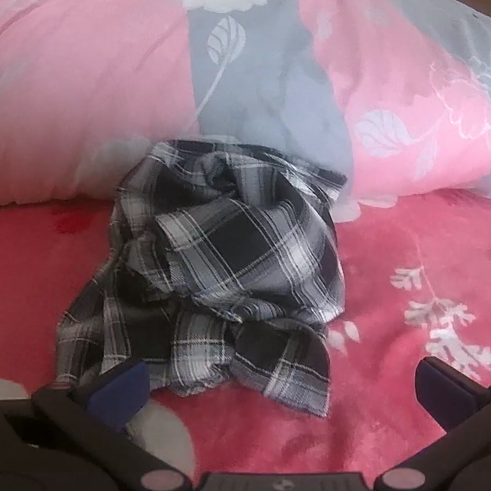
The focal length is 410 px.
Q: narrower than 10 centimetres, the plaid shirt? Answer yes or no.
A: no
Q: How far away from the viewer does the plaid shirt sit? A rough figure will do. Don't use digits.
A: twenty-four centimetres
